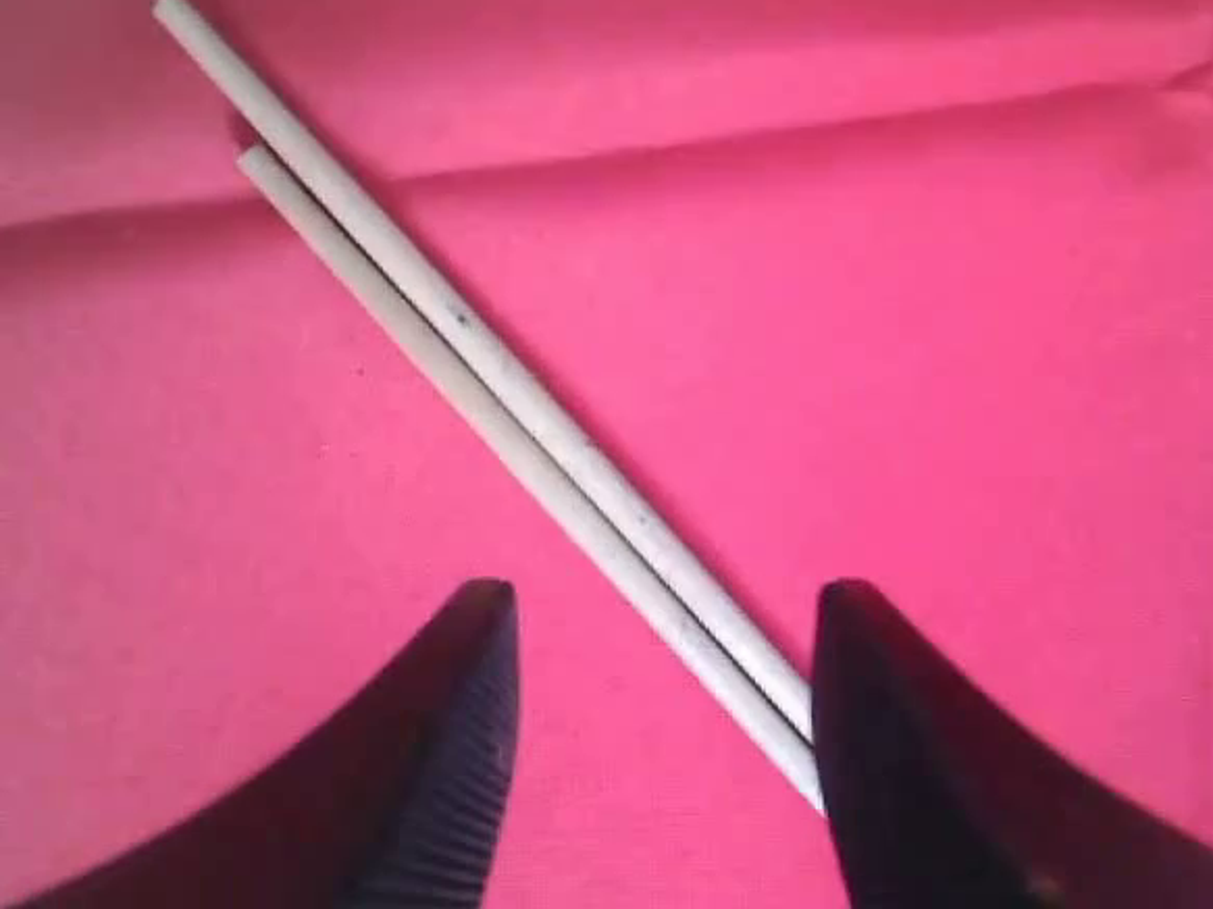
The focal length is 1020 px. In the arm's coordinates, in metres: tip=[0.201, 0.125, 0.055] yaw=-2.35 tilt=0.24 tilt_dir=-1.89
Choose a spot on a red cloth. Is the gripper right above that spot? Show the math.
Red cloth: pixel (908, 227)
Spot straight below the gripper: (587, 476)
Offset right in the image ≈ 0.060 m
Offset up in the image ≈ 0.043 m
Image right, in the arm's axes = (cos(yaw), sin(yaw)) = (cos(-2.35), sin(-2.35)) = (-0.703, -0.711)
Image up, in the arm's axes = (-sin(yaw), cos(yaw)) = (0.711, -0.703)
Move = offset right × image right + offset up × image up = 0.060 × (-0.703, -0.711) + 0.043 × (0.711, -0.703) = (-0.012, -0.073) m
New position = tip + move = (0.201, 0.125) + (-0.012, -0.073) = (0.189, 0.052) m
Distance to move = √((-0.012)² + (-0.073)²) = 0.074 m
Lined up (within 0.02 m)? 0.074 ≥ 0.02, so no
